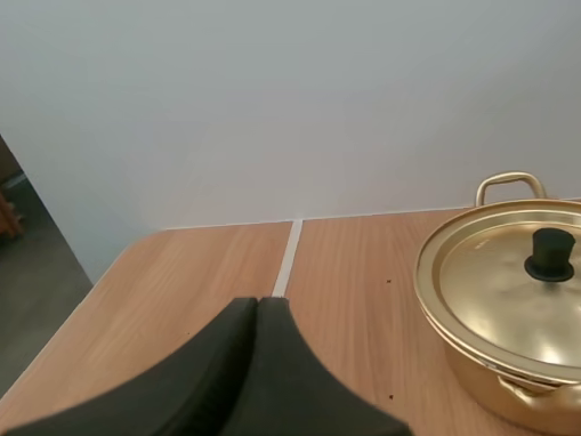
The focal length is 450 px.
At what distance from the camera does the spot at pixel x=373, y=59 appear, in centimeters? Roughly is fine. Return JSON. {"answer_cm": 42}
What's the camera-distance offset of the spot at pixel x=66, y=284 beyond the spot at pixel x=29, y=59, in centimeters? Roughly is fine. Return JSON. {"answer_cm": 132}
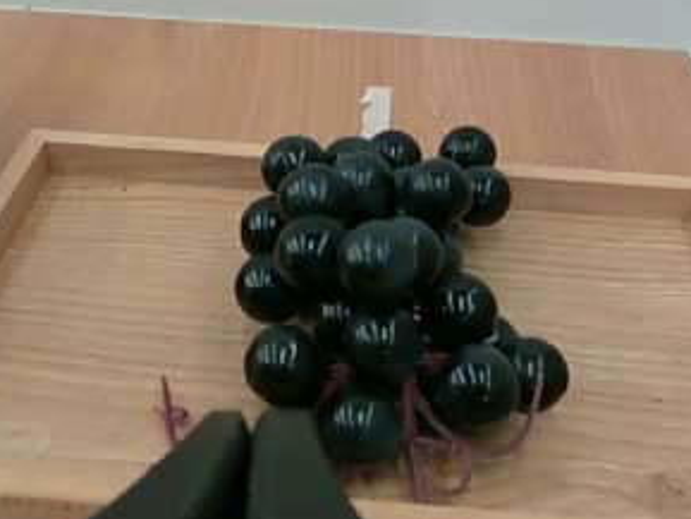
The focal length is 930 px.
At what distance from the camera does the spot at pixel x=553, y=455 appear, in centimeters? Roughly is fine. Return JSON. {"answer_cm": 26}
